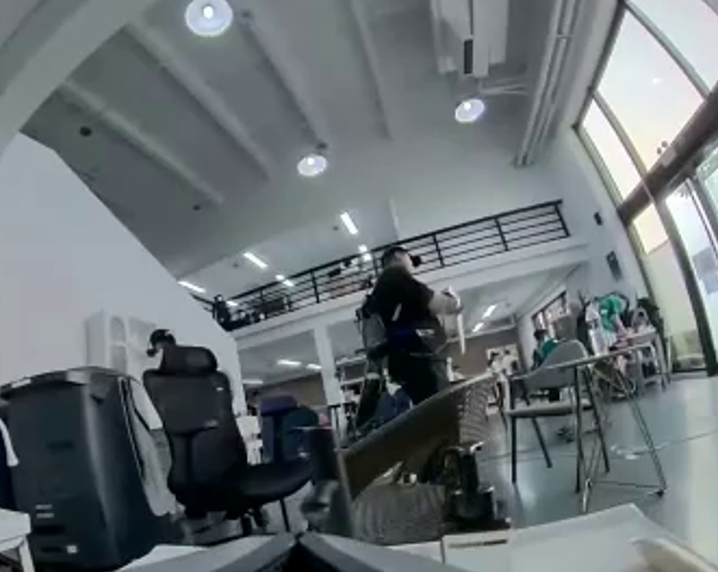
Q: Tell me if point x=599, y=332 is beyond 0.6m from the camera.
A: yes
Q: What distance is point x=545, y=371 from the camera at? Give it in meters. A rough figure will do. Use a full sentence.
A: The range from the camera to point x=545, y=371 is 1.9m.
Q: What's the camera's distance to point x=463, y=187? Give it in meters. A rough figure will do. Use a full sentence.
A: In camera coordinates, point x=463, y=187 has a depth of 6.4m.
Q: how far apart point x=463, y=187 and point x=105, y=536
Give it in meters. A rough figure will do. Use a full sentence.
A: The distance from point x=463, y=187 to point x=105, y=536 is 7.0m.
